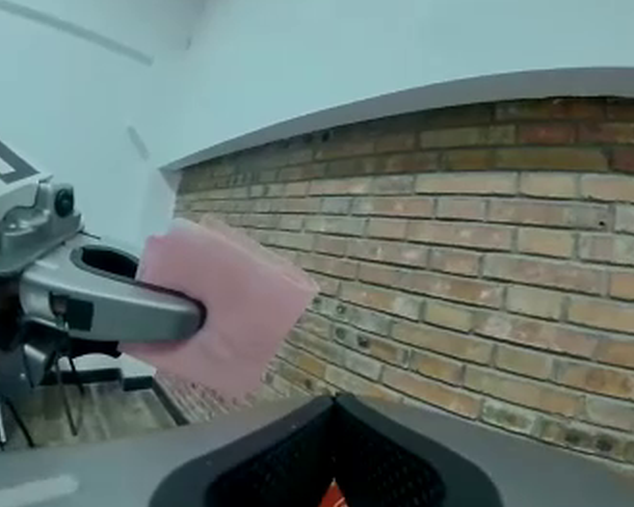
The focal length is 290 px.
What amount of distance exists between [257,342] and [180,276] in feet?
0.210

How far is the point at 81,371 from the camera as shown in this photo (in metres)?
1.536

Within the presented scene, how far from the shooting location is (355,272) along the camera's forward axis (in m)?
0.763

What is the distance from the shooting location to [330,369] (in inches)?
30.71

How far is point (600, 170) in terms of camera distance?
396 mm

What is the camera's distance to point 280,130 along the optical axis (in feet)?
2.958

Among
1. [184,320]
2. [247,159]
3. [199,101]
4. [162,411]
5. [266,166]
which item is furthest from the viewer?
[162,411]

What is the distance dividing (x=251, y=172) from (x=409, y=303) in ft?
2.793

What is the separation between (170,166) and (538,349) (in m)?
1.843

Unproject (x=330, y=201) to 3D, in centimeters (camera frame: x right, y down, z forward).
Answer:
(3.9, -15.6, 85.8)

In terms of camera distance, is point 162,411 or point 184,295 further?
point 162,411

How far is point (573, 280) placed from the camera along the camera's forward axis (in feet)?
1.378

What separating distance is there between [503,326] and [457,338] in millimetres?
101

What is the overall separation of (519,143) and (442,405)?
592 millimetres

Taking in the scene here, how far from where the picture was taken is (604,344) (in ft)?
1.199

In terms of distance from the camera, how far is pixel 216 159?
1.425 m

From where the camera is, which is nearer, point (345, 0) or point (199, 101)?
point (345, 0)

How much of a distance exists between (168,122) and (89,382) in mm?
1755

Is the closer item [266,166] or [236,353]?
[236,353]

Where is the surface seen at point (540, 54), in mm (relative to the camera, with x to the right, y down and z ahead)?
(384, -353, 367)

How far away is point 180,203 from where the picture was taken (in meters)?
1.699

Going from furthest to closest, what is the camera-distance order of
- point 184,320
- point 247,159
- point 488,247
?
point 247,159
point 488,247
point 184,320

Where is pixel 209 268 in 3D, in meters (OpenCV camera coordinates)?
(-0.065, 0.009, 0.172)
